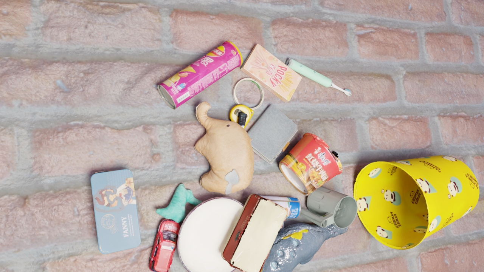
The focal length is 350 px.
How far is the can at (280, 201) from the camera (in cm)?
87.7
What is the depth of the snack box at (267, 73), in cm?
93.5
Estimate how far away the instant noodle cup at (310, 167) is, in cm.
88.9
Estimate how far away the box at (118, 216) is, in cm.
74.4
